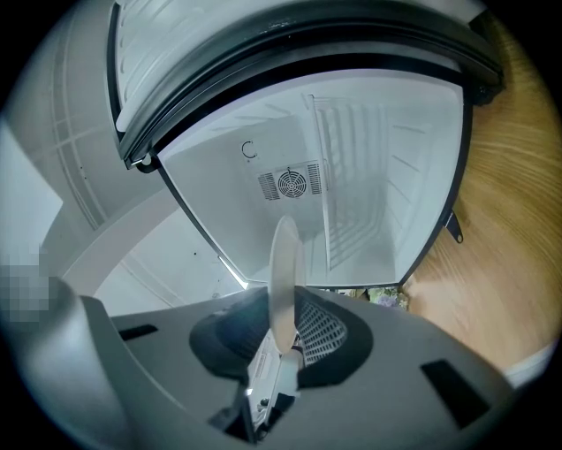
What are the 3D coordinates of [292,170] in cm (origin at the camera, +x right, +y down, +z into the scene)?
(3.1, -14.6, 33.8)

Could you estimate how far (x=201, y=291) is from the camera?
8.356 feet

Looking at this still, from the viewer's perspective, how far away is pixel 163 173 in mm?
180

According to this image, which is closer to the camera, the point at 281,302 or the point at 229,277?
the point at 281,302

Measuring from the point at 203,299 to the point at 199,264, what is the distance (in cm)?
79.4

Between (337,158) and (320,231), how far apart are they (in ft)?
0.761

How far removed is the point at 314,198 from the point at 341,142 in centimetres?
16.8

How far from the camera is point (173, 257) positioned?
2100mm

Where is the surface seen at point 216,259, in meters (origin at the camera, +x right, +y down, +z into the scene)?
(-1.610, 0.868, 3.122)

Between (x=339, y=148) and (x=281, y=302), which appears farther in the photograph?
(x=339, y=148)

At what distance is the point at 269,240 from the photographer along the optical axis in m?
0.461

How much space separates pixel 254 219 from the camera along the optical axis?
1.367 ft

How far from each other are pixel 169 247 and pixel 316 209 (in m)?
2.762

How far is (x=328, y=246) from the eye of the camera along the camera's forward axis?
0.263 meters

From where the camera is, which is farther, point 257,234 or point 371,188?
point 257,234

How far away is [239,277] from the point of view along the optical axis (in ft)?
1.224

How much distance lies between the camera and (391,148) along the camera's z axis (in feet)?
0.730
